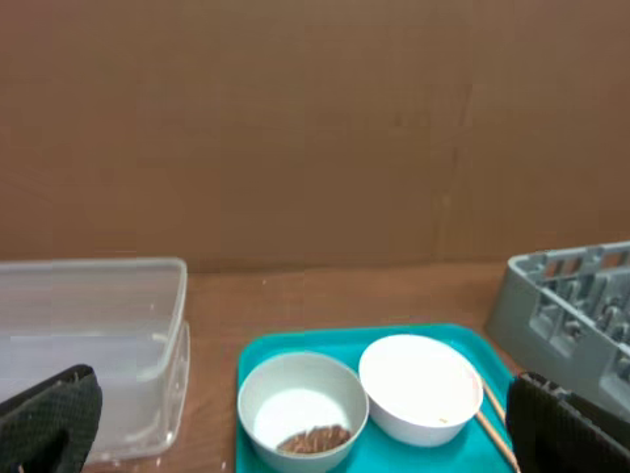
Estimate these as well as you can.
The grey dish rack at [612, 343] should sit in the middle of the final image. Trimming is not allowed, only adding canvas: which side, left or right?
right
Reading the photo right to left like a line of Arabic text, do you come to the teal tray at [469, 453] before or after the photo's centre?
before
